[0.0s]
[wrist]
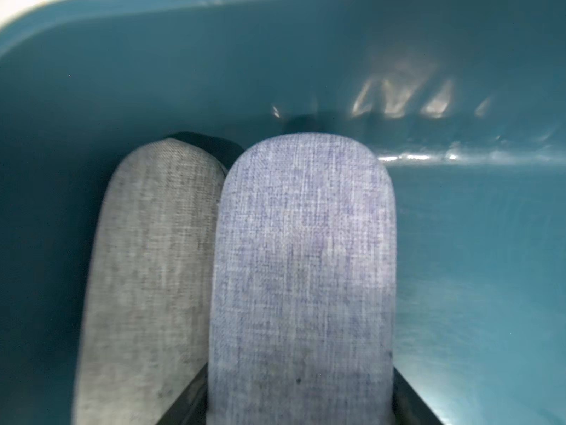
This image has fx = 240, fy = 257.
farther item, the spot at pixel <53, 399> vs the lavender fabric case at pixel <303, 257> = The spot at pixel <53, 399>
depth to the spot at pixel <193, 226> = 103 millimetres
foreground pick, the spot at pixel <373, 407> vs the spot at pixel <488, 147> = The spot at pixel <373, 407>
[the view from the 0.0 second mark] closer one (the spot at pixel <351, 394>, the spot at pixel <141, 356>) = The spot at pixel <351, 394>
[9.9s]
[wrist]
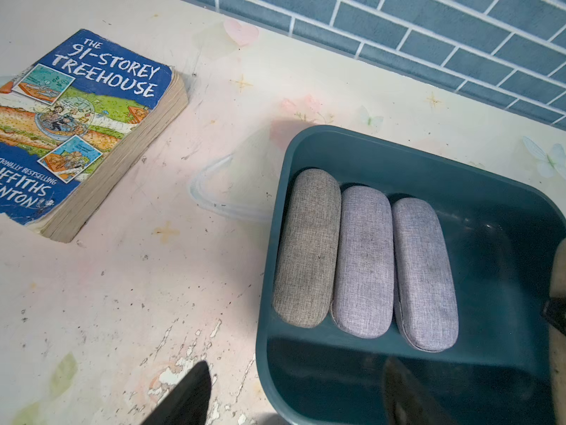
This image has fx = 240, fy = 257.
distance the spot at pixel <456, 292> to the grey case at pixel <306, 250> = 208 millimetres
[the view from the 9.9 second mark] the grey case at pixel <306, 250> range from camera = 234 millimetres
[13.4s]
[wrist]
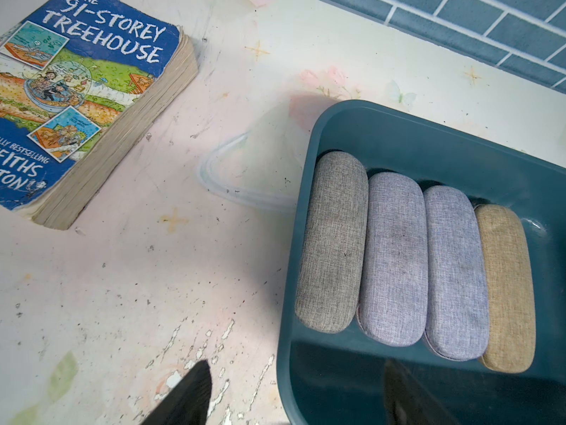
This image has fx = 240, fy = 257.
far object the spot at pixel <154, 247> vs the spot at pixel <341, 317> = The spot at pixel <154, 247>
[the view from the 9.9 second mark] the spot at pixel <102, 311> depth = 221 millimetres
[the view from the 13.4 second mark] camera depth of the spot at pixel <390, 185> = 236 millimetres
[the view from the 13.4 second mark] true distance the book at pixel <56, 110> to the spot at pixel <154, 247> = 127 millimetres
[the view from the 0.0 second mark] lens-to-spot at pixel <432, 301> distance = 107 millimetres
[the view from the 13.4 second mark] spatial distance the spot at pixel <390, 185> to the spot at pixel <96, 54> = 296 millimetres
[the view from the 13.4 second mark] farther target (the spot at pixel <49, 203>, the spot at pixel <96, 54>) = The spot at pixel <96, 54>
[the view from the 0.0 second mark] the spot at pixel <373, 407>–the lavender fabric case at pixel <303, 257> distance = 42 millimetres
